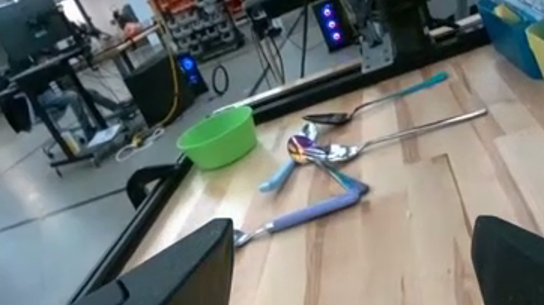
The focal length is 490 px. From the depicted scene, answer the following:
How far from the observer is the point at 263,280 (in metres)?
0.417

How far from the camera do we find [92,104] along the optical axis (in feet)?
14.568

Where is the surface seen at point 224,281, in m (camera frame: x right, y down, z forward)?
(-0.009, 0.026, 0.098)

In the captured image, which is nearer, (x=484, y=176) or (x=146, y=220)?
(x=484, y=176)

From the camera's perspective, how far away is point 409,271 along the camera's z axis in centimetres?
34.5

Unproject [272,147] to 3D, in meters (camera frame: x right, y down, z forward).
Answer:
(0.002, -0.006, 0.690)

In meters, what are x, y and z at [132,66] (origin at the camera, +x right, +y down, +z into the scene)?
(-1.333, -0.828, 4.812)

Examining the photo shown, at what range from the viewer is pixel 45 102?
4.291 metres

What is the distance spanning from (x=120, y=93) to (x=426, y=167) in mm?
4792

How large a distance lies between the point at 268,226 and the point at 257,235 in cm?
1.5

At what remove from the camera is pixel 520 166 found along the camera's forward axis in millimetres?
399

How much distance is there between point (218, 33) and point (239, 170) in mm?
4635

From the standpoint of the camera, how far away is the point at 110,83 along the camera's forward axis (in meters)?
4.937

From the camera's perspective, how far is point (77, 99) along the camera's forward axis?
4.443m

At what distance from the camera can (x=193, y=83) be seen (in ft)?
15.671

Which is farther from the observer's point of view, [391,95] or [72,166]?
[72,166]

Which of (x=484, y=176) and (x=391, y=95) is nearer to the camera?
(x=484, y=176)

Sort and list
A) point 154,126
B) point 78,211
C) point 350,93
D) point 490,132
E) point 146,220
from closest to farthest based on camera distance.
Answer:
point 490,132 < point 146,220 < point 350,93 < point 78,211 < point 154,126

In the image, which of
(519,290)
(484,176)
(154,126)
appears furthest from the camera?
(154,126)

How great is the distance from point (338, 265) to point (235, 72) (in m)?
4.694

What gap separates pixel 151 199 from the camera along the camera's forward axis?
0.674m

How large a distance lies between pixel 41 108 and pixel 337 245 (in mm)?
4083

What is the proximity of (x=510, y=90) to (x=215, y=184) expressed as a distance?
385 mm
